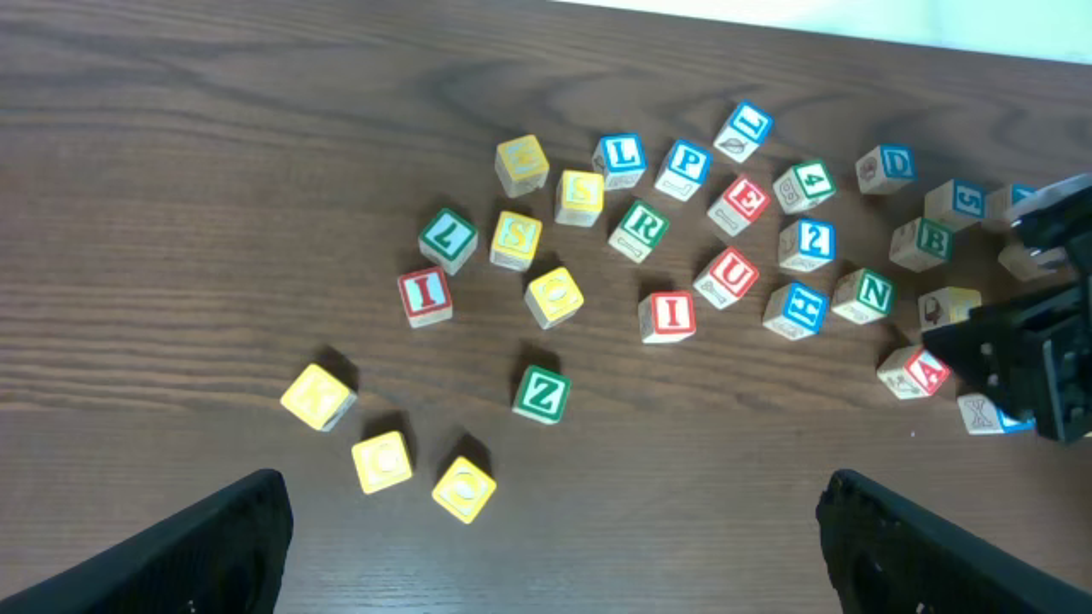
- Would a 10 mm slot accommodate the blue-faced cube at (688, 161) widthwise? Answer yes or no.
- No
- Does the block at (319, 398) fit in 80 mm of space side to side? Answer yes or no.
- Yes
- Do you think the yellow wooden cube at (381, 459) or the blue-faced cube at (688, 161) is closer to the camera? Answer in a sentence.
- I'd say the yellow wooden cube.
- Before I do anything, I need to know how wide the yellow wooden cube at (381, 459) is. Answer in a sentence.
- It's about 31 mm across.
- What distance separates the block at (319, 398) from the camera? Tell me briefly.
- Maybe 338 mm.
